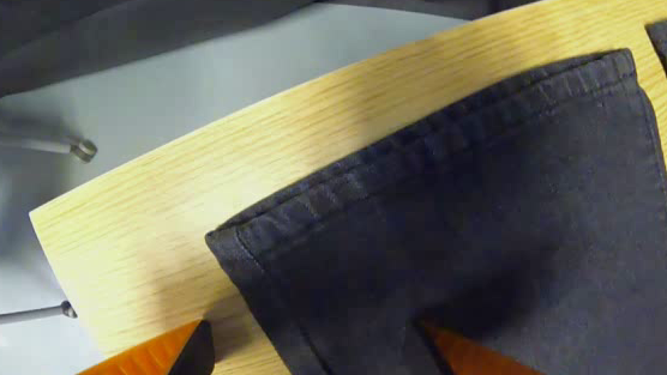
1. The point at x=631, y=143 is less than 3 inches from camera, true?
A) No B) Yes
A) No
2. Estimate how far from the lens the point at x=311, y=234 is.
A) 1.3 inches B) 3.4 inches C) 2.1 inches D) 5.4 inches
D) 5.4 inches
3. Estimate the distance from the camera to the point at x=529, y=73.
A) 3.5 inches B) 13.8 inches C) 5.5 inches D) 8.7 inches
C) 5.5 inches
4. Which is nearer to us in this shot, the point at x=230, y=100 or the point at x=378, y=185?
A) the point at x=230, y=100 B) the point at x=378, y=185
B) the point at x=378, y=185
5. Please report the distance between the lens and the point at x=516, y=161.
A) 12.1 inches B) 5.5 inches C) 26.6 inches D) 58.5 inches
B) 5.5 inches
